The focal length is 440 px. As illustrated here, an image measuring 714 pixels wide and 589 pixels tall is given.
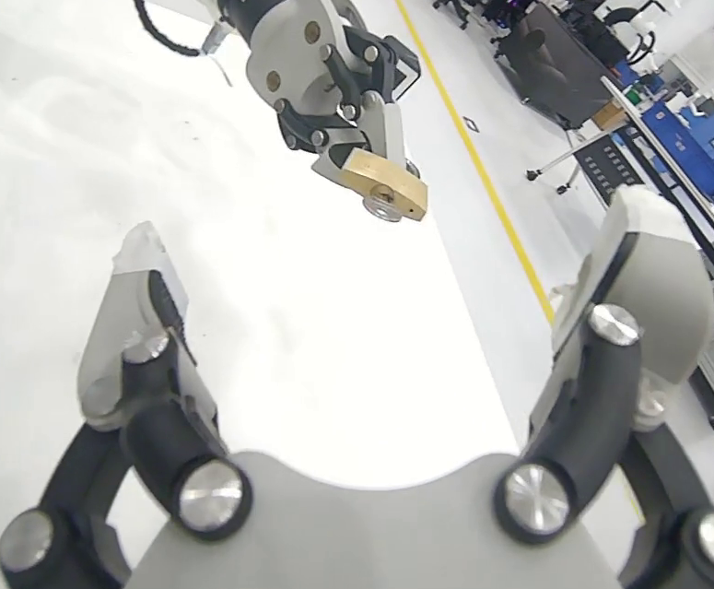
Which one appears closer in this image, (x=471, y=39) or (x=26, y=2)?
(x=26, y=2)

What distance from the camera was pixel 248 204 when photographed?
0.46 metres

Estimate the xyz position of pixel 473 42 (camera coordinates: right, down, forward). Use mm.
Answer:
(1150, -2390, 3810)

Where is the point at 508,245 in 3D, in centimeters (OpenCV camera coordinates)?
(77.6, -24.2, 219.8)

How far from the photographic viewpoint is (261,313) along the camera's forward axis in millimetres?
415

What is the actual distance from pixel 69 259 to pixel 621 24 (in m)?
4.47

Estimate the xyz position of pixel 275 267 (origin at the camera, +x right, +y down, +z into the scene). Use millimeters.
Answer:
(-79, -27, 445)

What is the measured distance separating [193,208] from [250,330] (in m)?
0.13

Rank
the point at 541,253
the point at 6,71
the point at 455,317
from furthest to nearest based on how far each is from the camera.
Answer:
the point at 541,253, the point at 455,317, the point at 6,71

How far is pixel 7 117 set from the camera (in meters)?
0.35

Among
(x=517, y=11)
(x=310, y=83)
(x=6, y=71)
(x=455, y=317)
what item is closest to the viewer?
(x=310, y=83)

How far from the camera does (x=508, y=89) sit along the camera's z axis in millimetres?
3650

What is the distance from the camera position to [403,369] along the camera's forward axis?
482 mm

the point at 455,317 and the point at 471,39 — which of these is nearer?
the point at 455,317

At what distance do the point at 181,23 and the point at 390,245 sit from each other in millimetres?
412

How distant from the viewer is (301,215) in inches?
19.65

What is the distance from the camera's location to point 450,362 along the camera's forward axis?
1.720 ft

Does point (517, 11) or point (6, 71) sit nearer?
point (6, 71)

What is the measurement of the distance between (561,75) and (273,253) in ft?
13.04

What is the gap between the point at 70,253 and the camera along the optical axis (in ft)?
1.11

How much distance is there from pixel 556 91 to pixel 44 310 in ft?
14.00

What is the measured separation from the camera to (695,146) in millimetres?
2050

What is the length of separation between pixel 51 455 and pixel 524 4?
5138 millimetres
